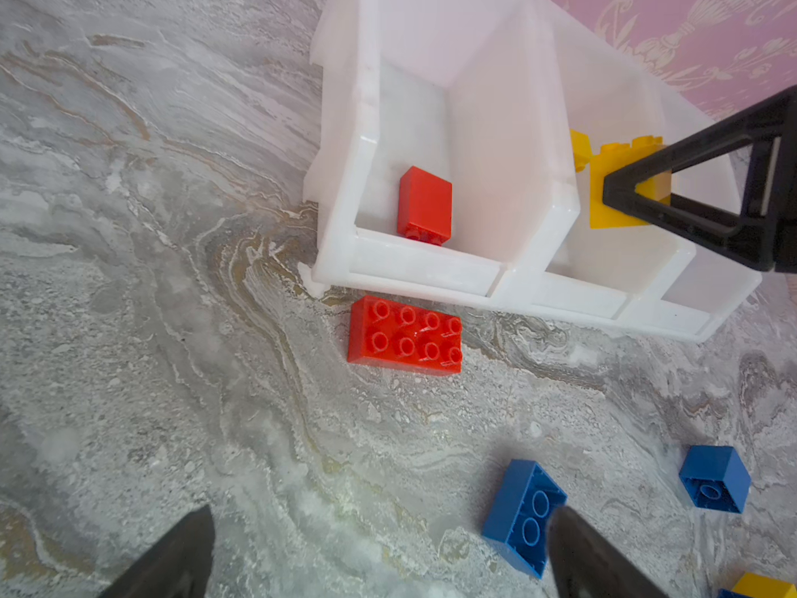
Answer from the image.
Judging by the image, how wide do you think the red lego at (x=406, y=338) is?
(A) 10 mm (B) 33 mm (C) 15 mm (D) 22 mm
B

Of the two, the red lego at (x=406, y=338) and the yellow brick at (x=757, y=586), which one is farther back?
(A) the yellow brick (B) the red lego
A

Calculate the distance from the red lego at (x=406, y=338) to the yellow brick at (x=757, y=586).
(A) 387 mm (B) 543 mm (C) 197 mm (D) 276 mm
A

